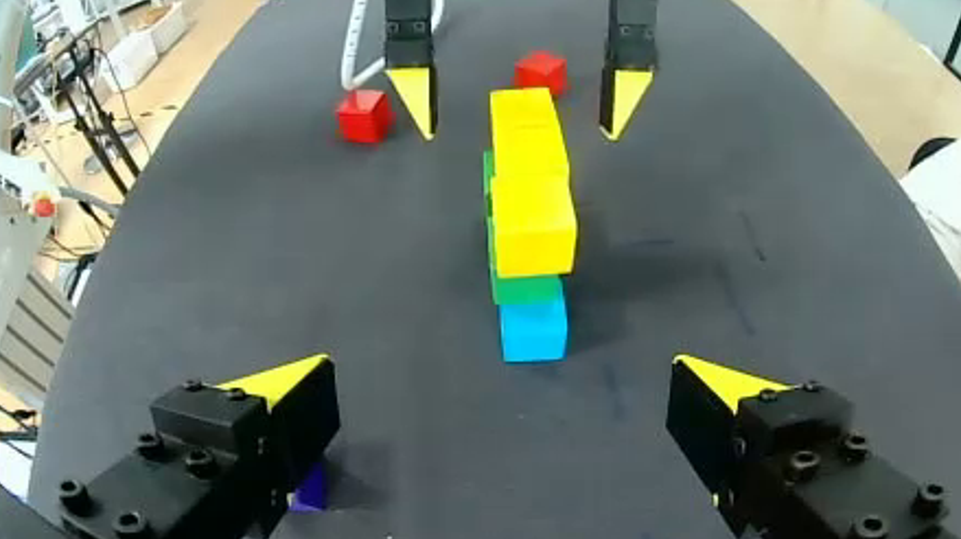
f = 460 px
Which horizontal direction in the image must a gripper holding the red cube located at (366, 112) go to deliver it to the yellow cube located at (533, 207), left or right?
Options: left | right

right

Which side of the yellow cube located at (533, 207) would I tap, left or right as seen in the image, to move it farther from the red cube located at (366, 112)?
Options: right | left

left

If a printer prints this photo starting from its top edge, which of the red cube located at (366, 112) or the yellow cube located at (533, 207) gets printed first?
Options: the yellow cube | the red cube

the red cube

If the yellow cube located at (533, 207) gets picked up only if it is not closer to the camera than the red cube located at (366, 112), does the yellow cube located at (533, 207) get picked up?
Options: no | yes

no

